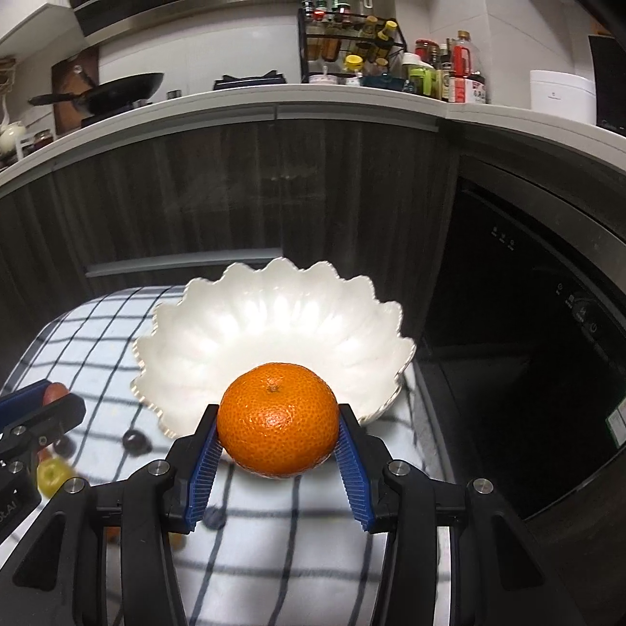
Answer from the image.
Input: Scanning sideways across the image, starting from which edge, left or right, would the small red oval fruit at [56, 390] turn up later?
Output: right
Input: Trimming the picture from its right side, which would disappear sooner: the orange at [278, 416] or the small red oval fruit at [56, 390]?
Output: the orange
